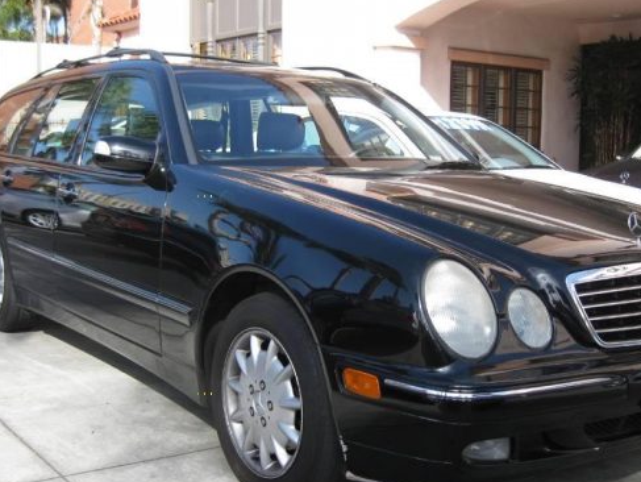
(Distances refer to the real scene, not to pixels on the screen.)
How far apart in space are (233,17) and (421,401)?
14.7 m

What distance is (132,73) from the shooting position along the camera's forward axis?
444 cm

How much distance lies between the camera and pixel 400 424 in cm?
273

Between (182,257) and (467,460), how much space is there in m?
1.47

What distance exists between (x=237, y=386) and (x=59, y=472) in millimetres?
855

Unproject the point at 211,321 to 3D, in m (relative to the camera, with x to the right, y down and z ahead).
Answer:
(-0.43, 0.32, 3.53)

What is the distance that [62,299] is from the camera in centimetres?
475

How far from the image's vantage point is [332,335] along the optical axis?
9.50ft

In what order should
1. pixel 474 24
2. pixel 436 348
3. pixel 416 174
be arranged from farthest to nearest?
pixel 474 24, pixel 416 174, pixel 436 348

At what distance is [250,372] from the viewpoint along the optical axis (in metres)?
3.27

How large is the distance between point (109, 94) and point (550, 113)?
1149 cm

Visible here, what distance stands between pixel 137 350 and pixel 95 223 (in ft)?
2.13

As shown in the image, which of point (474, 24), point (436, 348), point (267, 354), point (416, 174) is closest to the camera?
point (436, 348)

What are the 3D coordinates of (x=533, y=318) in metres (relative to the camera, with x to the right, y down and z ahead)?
(0.68, 0.25, 2.84)

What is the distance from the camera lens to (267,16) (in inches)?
605

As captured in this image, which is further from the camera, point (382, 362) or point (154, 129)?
point (154, 129)

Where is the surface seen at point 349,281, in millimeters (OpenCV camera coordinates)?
(93, 129, 2894)

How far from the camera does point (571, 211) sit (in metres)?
3.63

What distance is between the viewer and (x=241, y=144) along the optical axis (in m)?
4.04

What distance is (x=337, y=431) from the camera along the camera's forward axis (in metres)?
2.90

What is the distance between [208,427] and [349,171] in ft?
4.40

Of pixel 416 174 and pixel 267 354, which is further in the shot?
pixel 416 174

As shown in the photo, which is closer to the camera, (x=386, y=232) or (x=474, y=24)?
(x=386, y=232)
